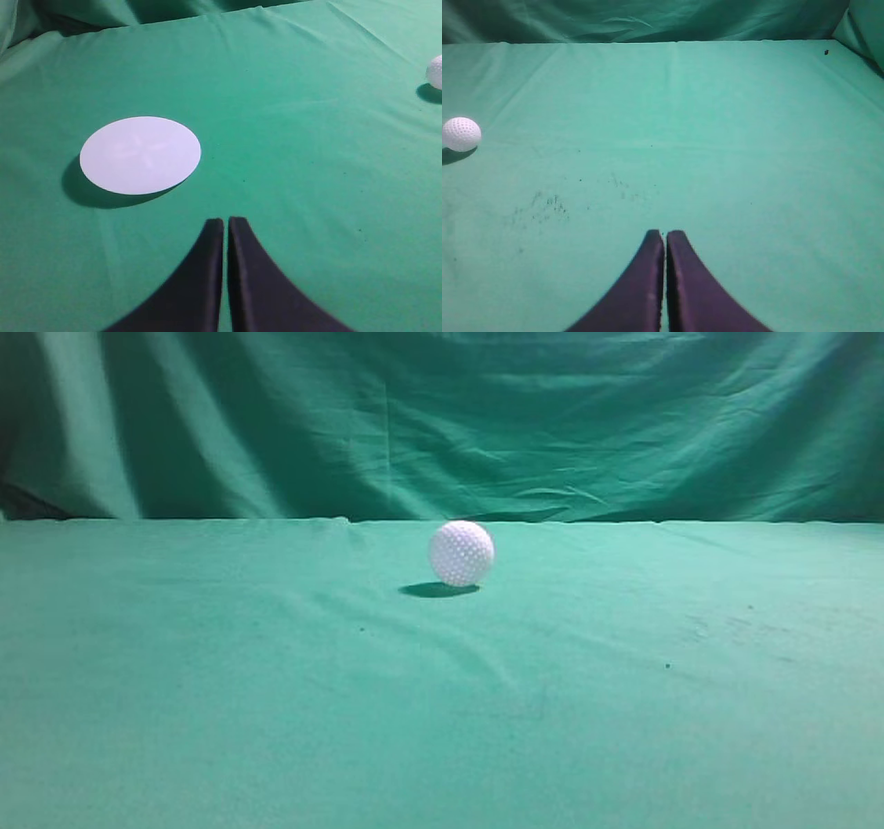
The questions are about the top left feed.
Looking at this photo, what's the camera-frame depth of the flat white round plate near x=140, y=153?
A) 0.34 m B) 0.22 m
A)
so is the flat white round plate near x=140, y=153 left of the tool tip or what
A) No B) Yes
B)
